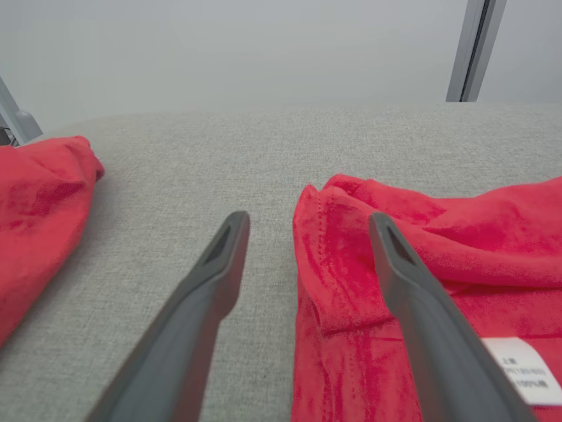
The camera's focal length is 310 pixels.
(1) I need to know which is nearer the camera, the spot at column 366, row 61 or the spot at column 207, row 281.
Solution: spot at column 207, row 281
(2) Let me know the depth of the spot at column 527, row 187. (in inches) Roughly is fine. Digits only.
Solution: 6
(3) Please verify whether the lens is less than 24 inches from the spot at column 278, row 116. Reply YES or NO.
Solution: YES
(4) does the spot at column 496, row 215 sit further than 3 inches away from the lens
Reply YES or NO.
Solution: YES
